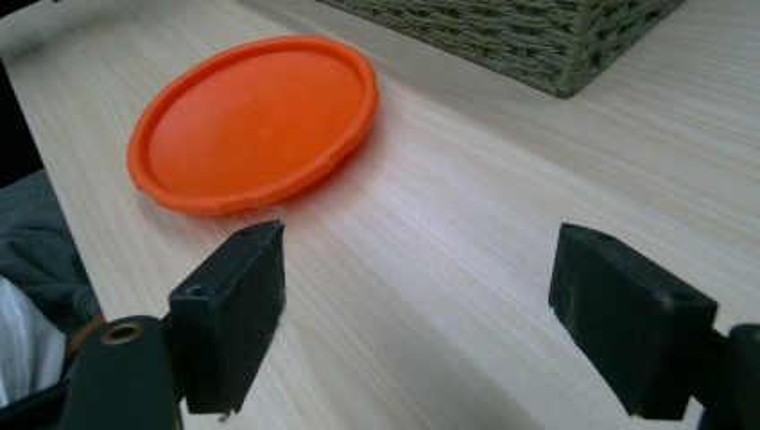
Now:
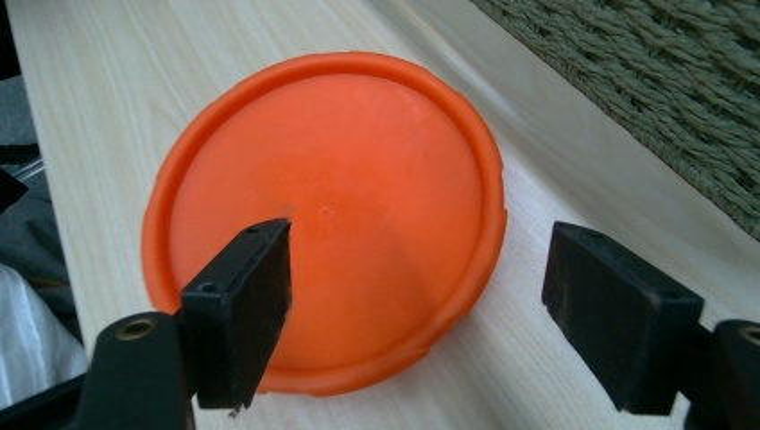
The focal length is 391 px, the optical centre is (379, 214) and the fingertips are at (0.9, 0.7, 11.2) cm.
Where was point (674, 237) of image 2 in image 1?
[491, 98]
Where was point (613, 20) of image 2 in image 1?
out of view
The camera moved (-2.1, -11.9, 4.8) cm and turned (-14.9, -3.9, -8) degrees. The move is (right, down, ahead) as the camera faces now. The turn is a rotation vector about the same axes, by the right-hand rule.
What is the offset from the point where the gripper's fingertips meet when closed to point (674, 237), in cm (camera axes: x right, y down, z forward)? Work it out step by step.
Match in image 1: (491, 98)
Lens distortion: small
Corrected for the turn = (491, 98) rotated by (14.9, 3.9, 8) degrees = (561, -7)
Disparity in y = -7 - 237 = -244 px
Pixels from centre = -7 - 214 = -221 px
Depth = (focal length × move down - pixels from centre × move ahead) / disparity = (391 × (-11.9) - (-221) × 4.8) / (-244) = (-4652.9 - (-1060.8)) / (-244) = -3592.1 / (-244) = 14.7 cm
Right of the camera = (x - centre x) × depth / focal length = (674 - 379) × 14.7 / 391 = 11.1 cm
Down from the camera = (y - centre y) × depth / focal length = (237 - 214) × 14.7 / 391 = 0.9 cm
Offset = (right, down, depth) - fingertips = (11.1, 0.9, 14.7) - (0.9, 0.7, 11.2) = (10.2, 0.2, 3.5) cm
Between the fingers? no
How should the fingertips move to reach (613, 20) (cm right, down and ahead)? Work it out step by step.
Match in image 1: out of view, so can't triangulate
Depth by eye ≈ 14.4 cm
Right of the camera = (x - centre x) × depth / focal length = (613 - 379) × 14.4 / 391 = 8.6 cm
Down from the camera = (y - centre y) × depth / focal length = (20 - 214) × 14.4 / 391 = -7.1 cm
Offset = (right, down, depth) - fingertips = (8.6, -7.1, 14.4) - (0.9, 0.7, 11.2) = (7.7, -7.8, 3.2) cm
Between the fingers? no
